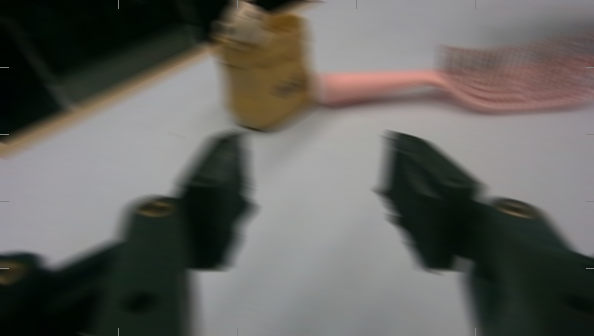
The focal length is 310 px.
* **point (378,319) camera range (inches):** 6
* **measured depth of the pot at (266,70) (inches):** 9
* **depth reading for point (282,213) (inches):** 8
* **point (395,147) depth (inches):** 4
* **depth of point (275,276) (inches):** 7
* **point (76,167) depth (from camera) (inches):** 11
